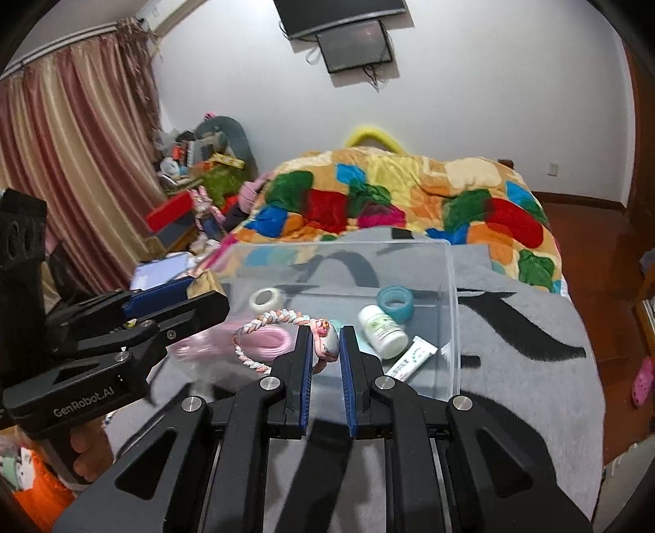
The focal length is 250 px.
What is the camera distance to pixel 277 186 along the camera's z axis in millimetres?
718

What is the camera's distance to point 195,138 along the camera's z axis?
62.69 inches

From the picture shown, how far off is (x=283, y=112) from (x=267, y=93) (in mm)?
183

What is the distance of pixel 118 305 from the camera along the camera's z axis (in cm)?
12.9

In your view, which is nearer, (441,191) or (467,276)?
(467,276)

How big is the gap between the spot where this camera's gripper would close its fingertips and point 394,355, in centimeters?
10.6

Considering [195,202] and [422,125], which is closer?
[195,202]

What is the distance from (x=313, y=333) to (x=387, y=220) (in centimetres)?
58.5

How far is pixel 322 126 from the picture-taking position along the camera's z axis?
4.822 ft

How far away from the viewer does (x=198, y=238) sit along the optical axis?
1157mm

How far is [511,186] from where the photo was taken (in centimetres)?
53.3

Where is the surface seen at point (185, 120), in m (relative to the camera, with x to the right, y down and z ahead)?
(-1.138, -1.261, 1.612)

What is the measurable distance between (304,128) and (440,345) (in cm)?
167.4

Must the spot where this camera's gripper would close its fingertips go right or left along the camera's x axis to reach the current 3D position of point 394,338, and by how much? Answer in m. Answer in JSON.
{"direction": "right", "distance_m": 0.059}

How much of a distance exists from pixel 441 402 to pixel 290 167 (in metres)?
0.81

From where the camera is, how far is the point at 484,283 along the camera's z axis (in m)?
0.28

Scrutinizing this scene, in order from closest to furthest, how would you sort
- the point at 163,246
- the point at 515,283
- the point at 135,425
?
the point at 135,425, the point at 515,283, the point at 163,246

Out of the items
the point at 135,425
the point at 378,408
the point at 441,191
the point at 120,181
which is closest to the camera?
the point at 378,408

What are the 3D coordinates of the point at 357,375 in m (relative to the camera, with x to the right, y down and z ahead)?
(0.013, 0.037, 0.084)

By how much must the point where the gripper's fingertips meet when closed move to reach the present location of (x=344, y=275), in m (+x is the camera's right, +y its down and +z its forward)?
(0.024, -0.032, 0.149)

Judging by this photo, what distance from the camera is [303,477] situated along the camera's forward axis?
14.4 centimetres

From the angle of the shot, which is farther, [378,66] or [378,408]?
[378,66]

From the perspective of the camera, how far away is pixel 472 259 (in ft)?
1.30

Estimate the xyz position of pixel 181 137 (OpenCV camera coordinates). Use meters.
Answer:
(-1.123, -1.077, 1.596)

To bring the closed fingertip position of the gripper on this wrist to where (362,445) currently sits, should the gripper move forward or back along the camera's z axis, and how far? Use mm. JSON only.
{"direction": "forward", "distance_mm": 28}

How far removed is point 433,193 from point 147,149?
2.05 m

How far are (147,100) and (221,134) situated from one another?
2.758 feet
